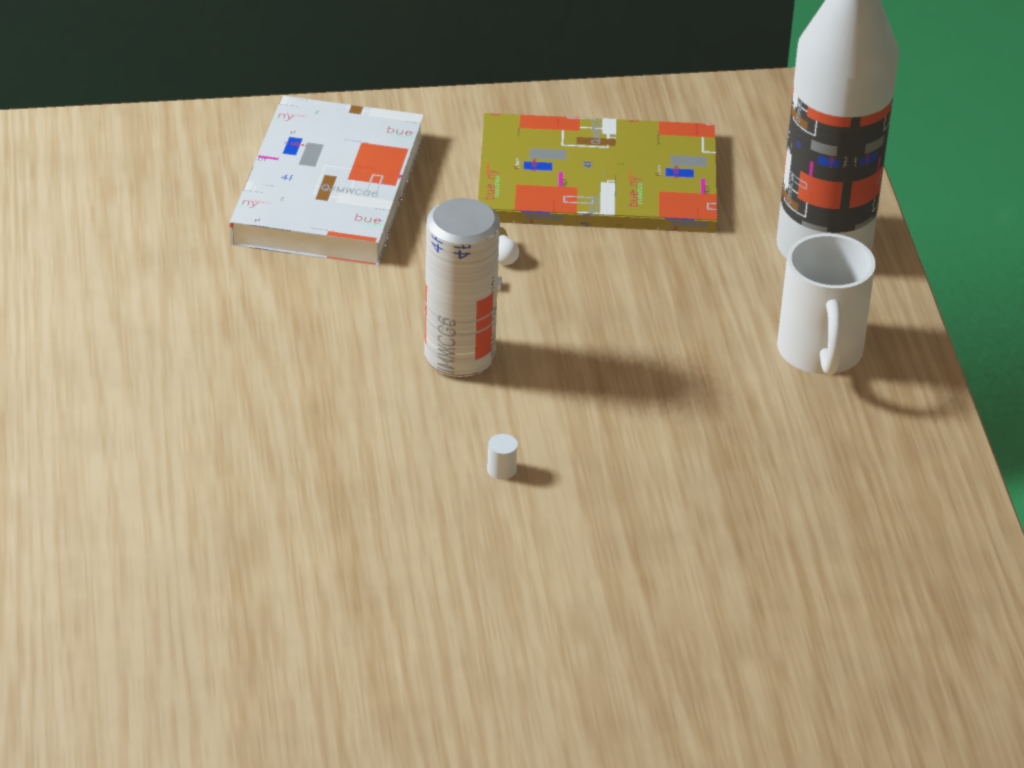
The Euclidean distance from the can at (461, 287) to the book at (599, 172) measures 0.3 m.
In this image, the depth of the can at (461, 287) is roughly 2.3 m.
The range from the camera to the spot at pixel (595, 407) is 2.3 m.
